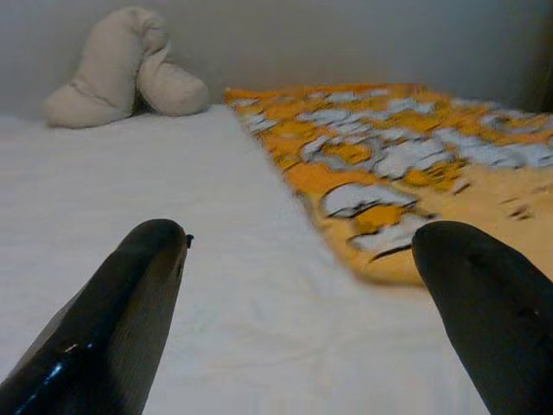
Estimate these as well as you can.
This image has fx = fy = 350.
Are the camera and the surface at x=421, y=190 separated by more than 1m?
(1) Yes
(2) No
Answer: (2) No
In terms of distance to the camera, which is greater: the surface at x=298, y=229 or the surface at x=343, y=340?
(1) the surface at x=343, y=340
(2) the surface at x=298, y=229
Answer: (2) the surface at x=298, y=229
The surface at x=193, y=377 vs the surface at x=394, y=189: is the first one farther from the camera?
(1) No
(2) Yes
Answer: (1) No
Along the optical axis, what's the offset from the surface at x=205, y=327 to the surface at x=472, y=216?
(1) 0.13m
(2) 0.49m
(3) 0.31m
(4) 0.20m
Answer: (1) 0.13m
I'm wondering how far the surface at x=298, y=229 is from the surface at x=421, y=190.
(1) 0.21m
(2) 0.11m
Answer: (1) 0.21m
